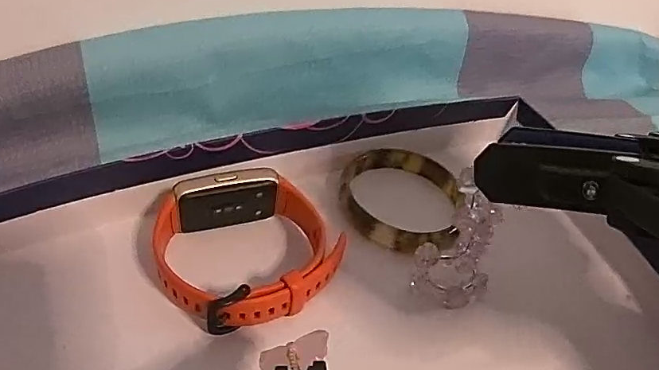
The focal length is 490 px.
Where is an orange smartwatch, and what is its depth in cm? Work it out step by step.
Location: (231, 198)
Edge pixels: (175, 185), (300, 309)
Apparent span = √((300 - 175)² + (309 - 185)²) = 176 px
Actual span ≈ 6.8 cm
Depth = focal length × actual span / apparent span = 490 × 6.8 / 176 = 18.9 cm
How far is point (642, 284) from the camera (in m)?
0.20
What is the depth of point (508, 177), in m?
0.14
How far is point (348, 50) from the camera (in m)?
0.28
